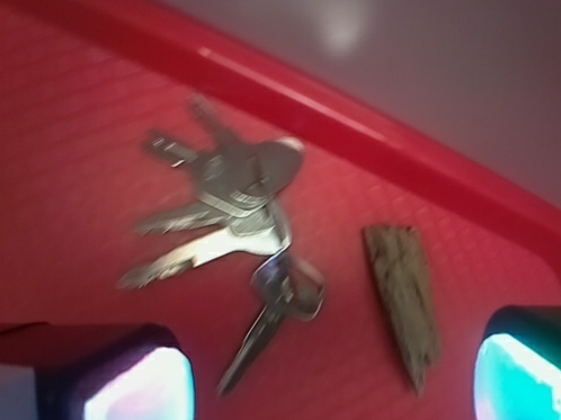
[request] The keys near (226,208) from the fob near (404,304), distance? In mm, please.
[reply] approx. 80 millimeters
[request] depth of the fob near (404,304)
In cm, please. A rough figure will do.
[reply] approx. 15 centimeters
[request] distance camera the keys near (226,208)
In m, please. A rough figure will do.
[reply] approx. 0.15 meters
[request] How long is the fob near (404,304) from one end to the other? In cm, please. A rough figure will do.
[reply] approx. 6 centimeters
